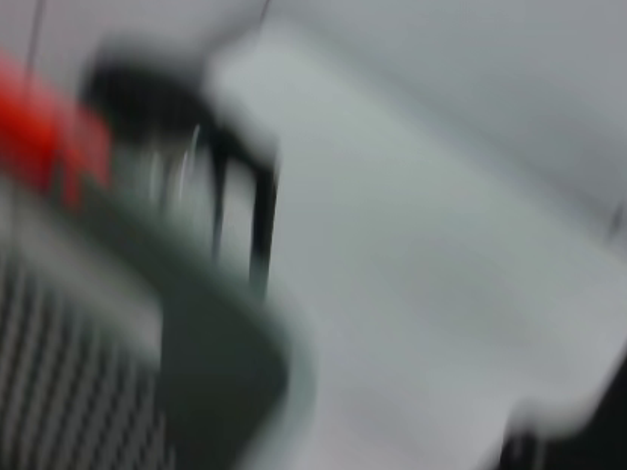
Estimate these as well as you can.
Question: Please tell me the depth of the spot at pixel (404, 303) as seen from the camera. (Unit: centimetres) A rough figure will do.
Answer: 68 cm

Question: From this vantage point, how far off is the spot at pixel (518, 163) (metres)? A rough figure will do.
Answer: 0.84 m

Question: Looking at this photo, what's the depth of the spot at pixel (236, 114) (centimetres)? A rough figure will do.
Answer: 79 cm

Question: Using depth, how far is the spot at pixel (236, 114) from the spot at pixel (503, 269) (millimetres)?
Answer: 262 mm

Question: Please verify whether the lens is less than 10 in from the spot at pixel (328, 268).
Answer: No

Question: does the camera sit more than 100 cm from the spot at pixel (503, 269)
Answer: No

